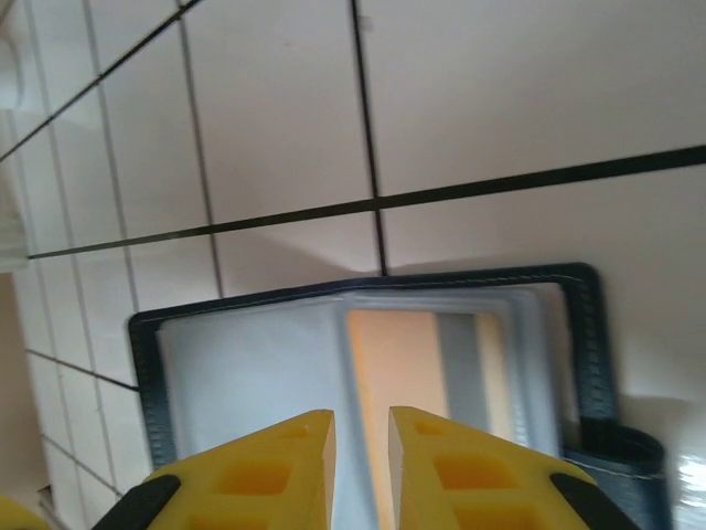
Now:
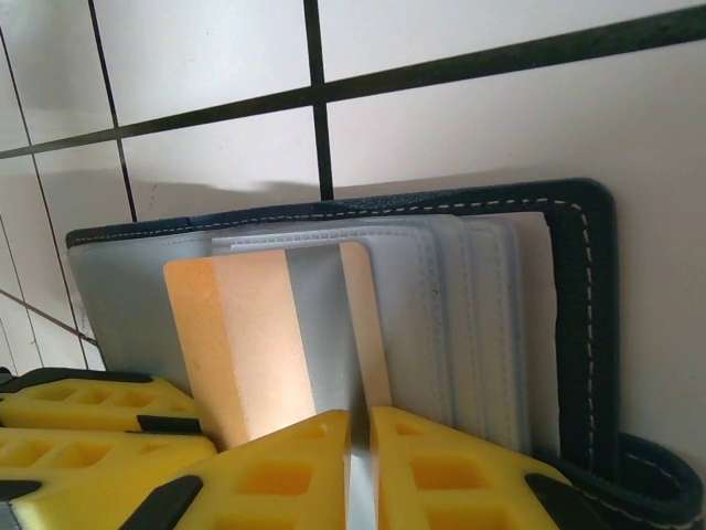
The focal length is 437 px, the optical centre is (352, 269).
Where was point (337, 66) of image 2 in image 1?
[389, 186]
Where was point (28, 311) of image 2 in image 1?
[96, 381]
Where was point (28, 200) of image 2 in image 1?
[113, 283]
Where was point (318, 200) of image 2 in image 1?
[378, 275]
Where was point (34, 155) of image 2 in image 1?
[125, 247]
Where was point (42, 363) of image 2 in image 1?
[105, 428]
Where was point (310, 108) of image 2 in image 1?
[369, 213]
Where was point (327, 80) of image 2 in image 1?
[383, 195]
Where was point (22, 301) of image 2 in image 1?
[91, 372]
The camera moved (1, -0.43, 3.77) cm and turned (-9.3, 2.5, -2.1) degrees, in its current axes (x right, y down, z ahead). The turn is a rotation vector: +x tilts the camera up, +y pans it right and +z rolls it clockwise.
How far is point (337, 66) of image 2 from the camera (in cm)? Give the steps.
Same point in image 1: (389, 186)
Lens distortion: small
Without the rotation = (389, 186) rotated by (9.3, -2.5, 2.1) degrees = (376, 111)
Disparity in y = 111 - 66 = 45 px
Pixels from centre = 111 - 269 = -158 px
Depth = (focal length * move down - pixels from centre * move ahead) / disparity = (437 * (-0.43) - (-158) * 3.77) / 45 = (-187.91 - (-595.66)) / 45 = 407.75 / 45 = 9.1 cm
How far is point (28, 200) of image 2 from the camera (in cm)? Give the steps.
Same point in image 1: (113, 283)
Lens distortion: small
Without the rotation = (113, 283) rotated by (9.3, -2.5, 2.1) degrees = (86, 202)
Disparity in x = 86 - 28 = 58 px
Pixels from centre = 86 - 352 = -266 px
Depth = (focal length * move right - pixels from centre * move ahead) / disparity = (437 * 1 - (-266) * 3.77) / 58 = (437 - (-1002.82)) / 58 = 1439.82 / 58 = 24.8 cm
